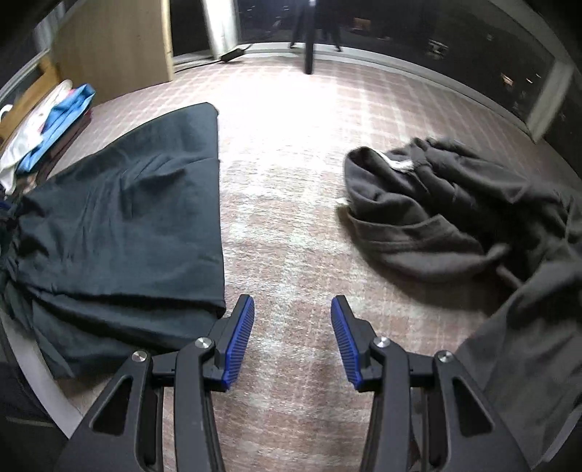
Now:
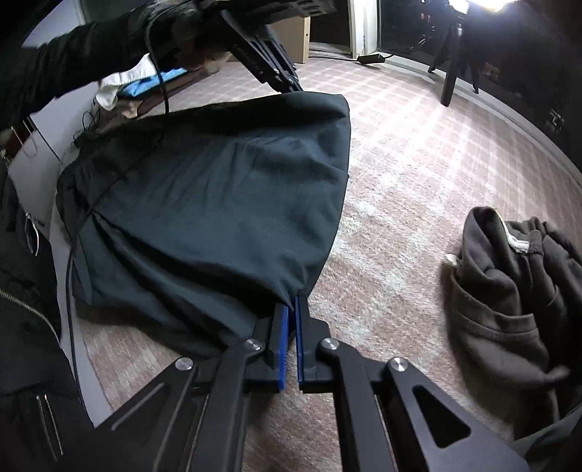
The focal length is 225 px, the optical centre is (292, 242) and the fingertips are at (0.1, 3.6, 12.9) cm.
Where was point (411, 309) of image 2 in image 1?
[324, 255]
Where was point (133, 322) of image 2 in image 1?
[110, 374]
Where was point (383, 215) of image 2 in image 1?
[271, 190]
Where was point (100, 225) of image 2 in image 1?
[43, 301]
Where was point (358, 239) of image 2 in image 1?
[255, 219]
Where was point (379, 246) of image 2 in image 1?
[275, 217]
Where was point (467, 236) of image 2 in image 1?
[349, 177]
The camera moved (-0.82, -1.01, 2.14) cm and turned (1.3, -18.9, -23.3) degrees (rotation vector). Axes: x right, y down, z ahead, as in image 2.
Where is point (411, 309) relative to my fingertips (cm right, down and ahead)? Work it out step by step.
Same point in image 1: (324, 255)
Lens distortion: too large to triangulate
Depth ≈ 11.3 cm
Right of the camera ≈ 6.9 cm
Down from the camera ≈ 3.9 cm
From the fingertips = (right, down, depth) - fingertips = (6.9, 3.9, 11.3) - (0.1, 3.6, 12.9) = (6.8, 0.3, -1.6) cm
Between the fingers? no
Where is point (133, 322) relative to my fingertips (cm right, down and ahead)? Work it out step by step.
Same point in image 1: (110, 374)
Lens distortion: too large to triangulate
Depth ≈ 12.4 cm
Right of the camera ≈ -11.4 cm
Down from the camera ≈ 5.8 cm
From the fingertips = (right, down, depth) - fingertips = (-11.4, 5.8, 12.4) - (0.1, 3.6, 12.9) = (-11.5, 2.2, -0.5) cm
Between the fingers? no
